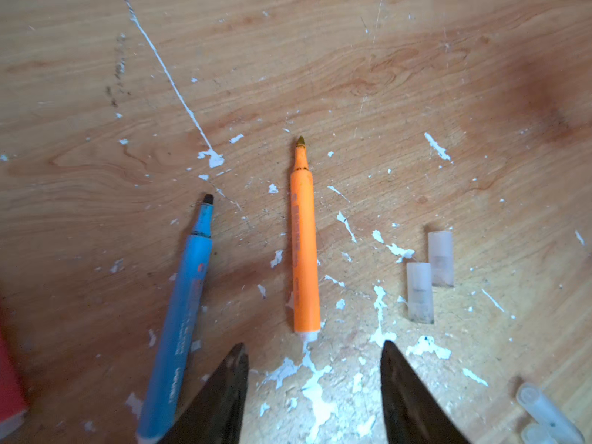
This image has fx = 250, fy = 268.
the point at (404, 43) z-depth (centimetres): 21.6
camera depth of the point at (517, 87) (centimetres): 22.2
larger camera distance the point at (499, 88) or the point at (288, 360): point at (499, 88)
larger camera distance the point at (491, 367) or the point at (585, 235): point at (585, 235)
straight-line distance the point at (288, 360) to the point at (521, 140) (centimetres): 25.9
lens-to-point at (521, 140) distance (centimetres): 21.0
